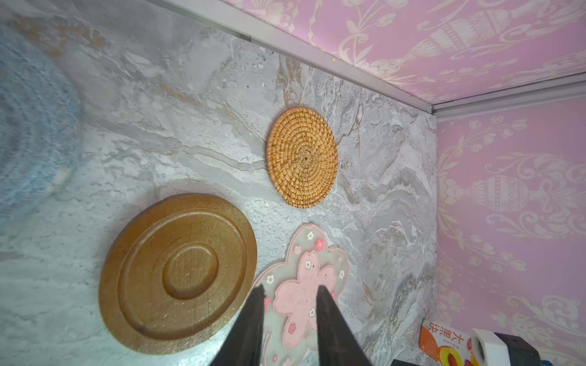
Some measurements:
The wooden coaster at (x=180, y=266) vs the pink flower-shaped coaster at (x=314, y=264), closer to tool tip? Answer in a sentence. Of the wooden coaster at (x=180, y=266) and the pink flower-shaped coaster at (x=314, y=264), the one with less distance to the fingertips is the wooden coaster.
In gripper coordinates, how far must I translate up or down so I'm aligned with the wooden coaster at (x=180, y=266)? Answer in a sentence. The gripper's vertical error to the wooden coaster at (x=180, y=266), expressed in its own frame, is 3.6 centimetres down.
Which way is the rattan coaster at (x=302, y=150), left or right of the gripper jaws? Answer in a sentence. Aligning the TCP with the rattan coaster at (x=302, y=150) requires a shift to the right.
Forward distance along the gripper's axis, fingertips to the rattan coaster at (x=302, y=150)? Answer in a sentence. The along-axis distance from the fingertips to the rattan coaster at (x=302, y=150) works out to 16.0 centimetres.
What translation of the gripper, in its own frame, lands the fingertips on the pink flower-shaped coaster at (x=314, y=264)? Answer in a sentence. The fingertips will meet the pink flower-shaped coaster at (x=314, y=264) after a gripper-frame move of 3.1 centimetres right, 11.1 centimetres down and 11.9 centimetres forward.
